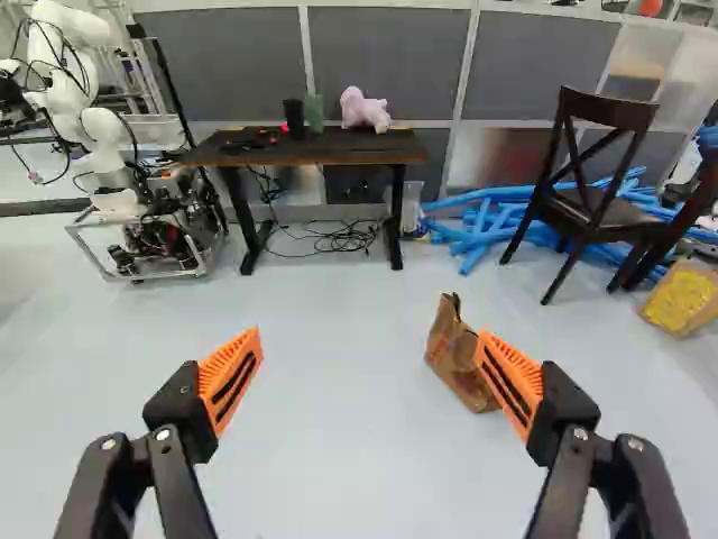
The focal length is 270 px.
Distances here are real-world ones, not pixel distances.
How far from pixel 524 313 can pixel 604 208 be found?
562mm

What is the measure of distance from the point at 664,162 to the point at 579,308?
5.260 ft

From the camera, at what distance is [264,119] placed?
5.432ft

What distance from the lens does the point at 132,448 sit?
103mm

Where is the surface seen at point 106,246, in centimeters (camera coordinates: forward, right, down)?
(170.0, -171.6, -22.3)

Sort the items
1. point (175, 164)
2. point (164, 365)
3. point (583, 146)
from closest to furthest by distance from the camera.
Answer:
point (164, 365) → point (175, 164) → point (583, 146)

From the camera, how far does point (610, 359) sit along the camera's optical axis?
1146mm

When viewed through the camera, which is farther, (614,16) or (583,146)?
(583,146)

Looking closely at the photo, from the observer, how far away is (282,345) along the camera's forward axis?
120.7cm

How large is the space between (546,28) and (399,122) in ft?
2.921

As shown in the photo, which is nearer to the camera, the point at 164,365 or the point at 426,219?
the point at 164,365

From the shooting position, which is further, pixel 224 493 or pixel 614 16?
pixel 614 16

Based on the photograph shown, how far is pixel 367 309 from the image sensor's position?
1.367 meters

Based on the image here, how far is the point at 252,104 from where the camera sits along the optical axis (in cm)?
160.4

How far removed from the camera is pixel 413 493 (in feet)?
2.621

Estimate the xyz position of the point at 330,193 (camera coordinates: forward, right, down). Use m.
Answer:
(1.944, -0.289, -0.631)

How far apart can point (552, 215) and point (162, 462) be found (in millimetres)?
1580

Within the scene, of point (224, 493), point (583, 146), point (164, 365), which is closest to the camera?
point (224, 493)

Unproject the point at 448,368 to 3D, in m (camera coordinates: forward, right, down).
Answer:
(1.026, 0.299, 0.338)

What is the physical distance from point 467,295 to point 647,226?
854mm

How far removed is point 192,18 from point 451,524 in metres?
2.396

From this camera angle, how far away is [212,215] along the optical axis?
1.669 m

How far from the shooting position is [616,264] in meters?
1.612
